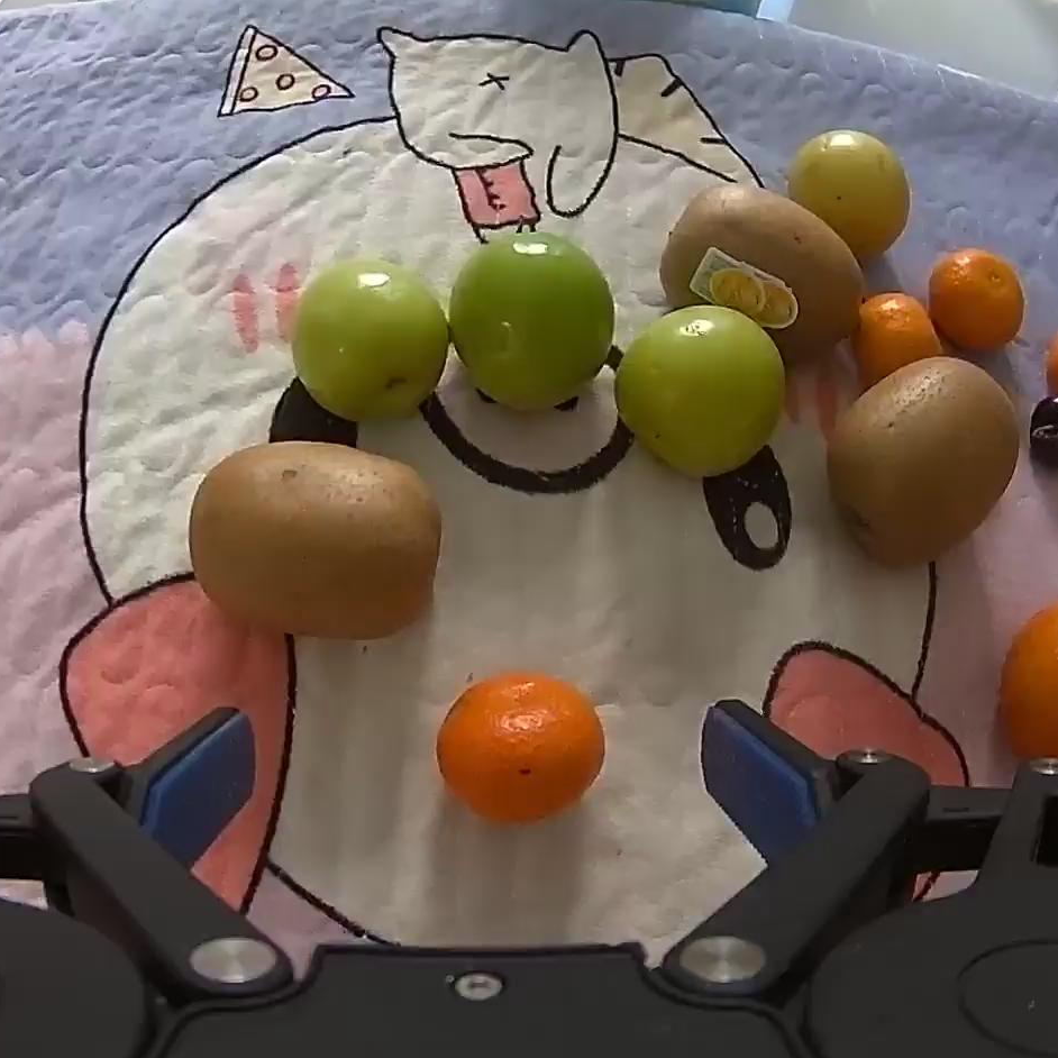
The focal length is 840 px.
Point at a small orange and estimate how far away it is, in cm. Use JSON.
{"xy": [521, 747], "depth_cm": 19.3}
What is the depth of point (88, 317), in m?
0.265
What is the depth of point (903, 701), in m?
0.228
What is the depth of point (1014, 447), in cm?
21.4
